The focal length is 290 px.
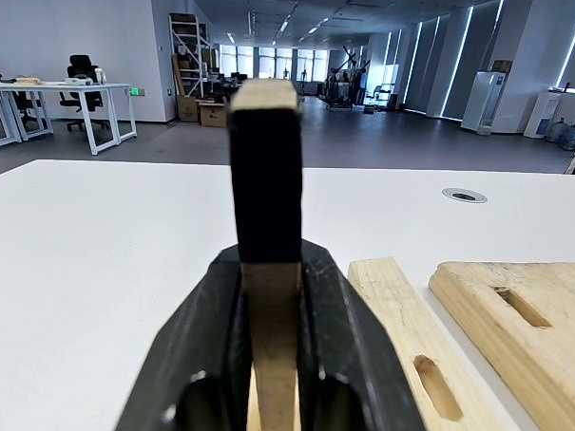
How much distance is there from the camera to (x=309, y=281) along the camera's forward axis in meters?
0.07

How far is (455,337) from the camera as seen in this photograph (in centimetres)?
16.3

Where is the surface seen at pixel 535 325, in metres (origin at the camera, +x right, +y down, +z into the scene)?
(0.133, 0.059, 0.153)

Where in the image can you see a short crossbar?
[265, 173]

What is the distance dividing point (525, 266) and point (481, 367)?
7.8cm

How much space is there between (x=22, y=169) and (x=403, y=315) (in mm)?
481

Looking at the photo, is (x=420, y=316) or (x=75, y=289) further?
(x=75, y=289)

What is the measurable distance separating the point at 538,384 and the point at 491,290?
0.05m

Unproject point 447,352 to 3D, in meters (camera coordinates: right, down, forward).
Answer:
(0.072, 0.062, 0.127)

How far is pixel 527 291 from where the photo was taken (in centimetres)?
16.5

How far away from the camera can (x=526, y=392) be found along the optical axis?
130mm

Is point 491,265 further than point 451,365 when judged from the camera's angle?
Yes

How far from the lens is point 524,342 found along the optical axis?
0.14m

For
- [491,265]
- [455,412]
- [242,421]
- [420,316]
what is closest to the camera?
[242,421]

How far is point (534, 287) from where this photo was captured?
0.553ft

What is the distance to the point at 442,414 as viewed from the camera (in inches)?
4.24

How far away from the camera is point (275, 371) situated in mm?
78

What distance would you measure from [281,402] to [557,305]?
166 mm
